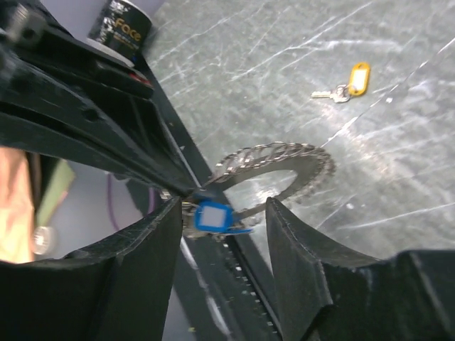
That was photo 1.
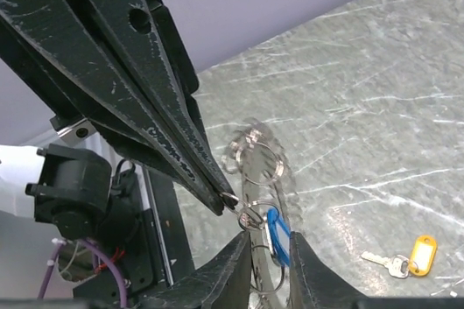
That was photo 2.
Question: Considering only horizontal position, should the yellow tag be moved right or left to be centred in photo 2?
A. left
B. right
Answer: A

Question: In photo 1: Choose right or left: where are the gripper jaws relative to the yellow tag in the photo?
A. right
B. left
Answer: B

